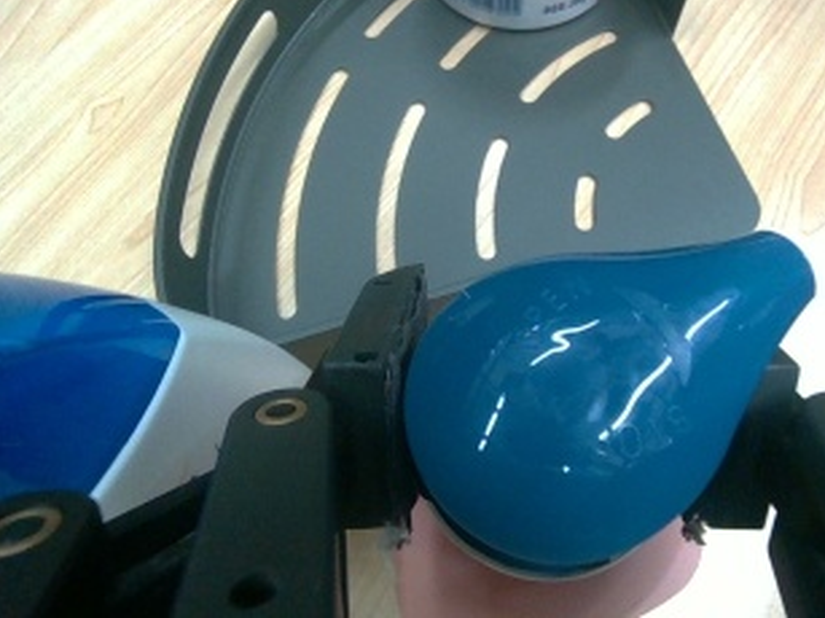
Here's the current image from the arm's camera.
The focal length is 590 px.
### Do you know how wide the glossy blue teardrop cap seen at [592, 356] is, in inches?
It's about 1.9 inches across.

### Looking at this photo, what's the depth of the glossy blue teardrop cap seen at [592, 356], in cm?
It's roughly 7.5 centimeters from the lens.

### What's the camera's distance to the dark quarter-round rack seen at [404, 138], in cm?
It's 25.2 centimeters away.

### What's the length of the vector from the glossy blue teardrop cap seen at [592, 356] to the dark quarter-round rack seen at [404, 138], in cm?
The distance is about 19.8 centimeters.

